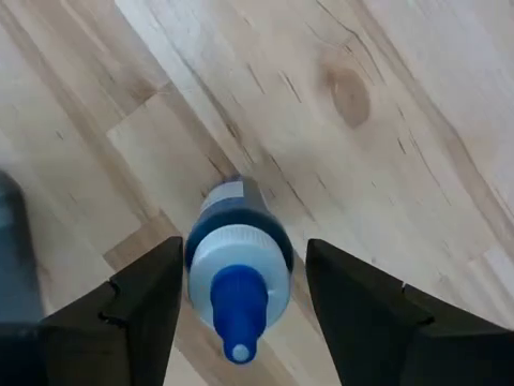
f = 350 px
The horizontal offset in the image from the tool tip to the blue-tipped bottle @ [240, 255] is 0.5 centimetres to the left.
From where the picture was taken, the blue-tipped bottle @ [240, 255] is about 8.7 centimetres away.
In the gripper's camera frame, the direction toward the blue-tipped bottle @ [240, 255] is up.
